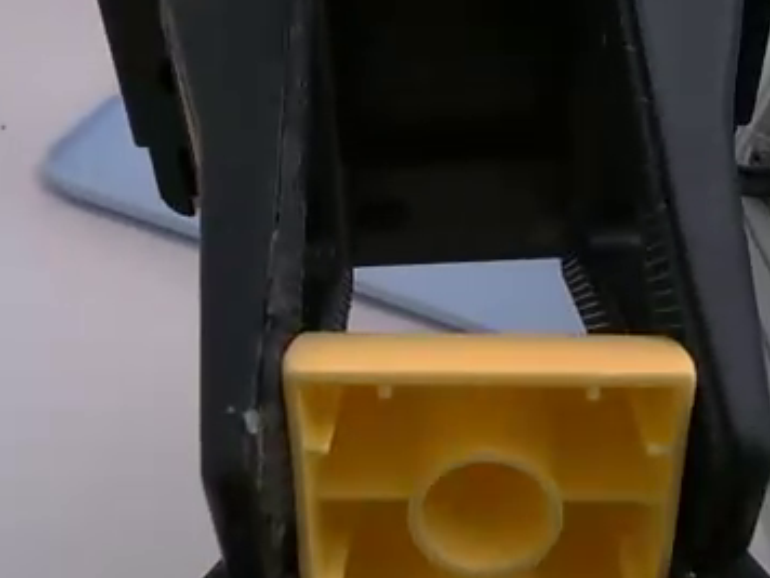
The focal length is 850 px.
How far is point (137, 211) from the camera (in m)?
0.502
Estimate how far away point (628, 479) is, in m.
0.068
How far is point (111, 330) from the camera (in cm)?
42.4
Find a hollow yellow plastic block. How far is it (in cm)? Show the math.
Position in the image: (485, 531)
Opposite edges: (299, 527), (675, 527)
Size in the image = 675 - 299 = 376 px
Actual size: about 3.0 cm
Depth = focal length * actual size / size in the image = 850 * 3.0 / 376 = 6.8 cm
